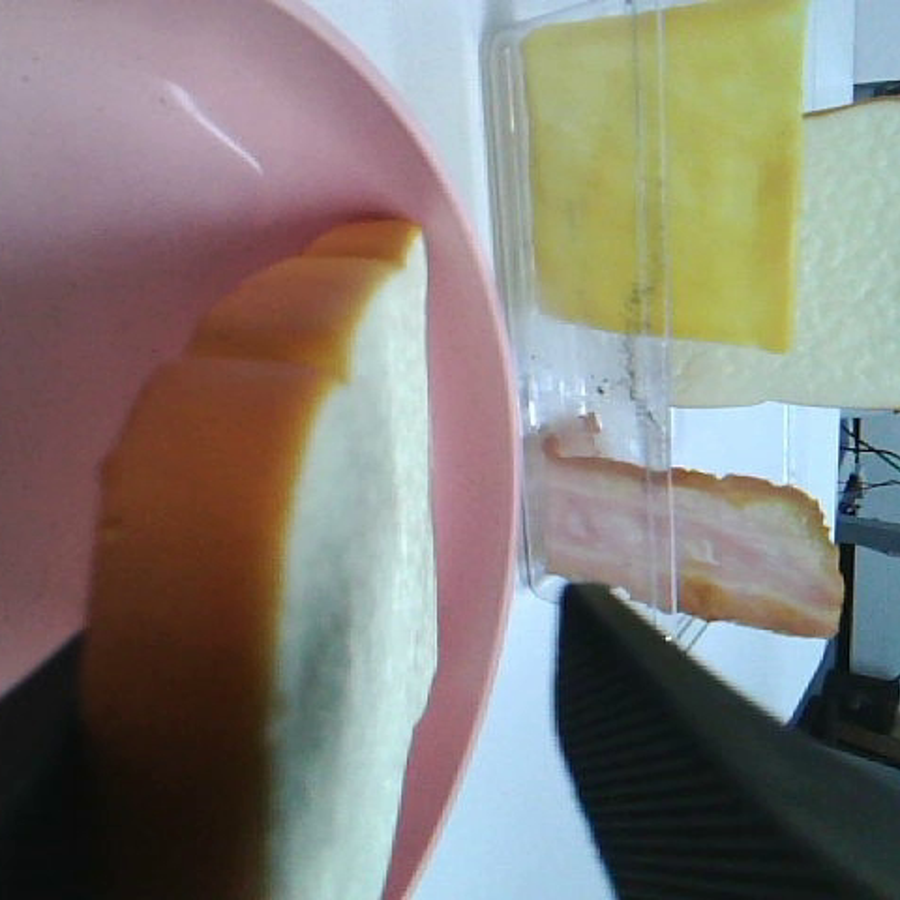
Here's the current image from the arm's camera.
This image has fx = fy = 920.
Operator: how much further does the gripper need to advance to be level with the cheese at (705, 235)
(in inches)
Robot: 5
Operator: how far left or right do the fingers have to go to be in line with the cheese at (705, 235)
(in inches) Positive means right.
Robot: 3
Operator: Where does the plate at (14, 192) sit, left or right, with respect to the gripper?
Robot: left
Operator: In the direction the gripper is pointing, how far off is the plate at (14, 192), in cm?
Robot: 5
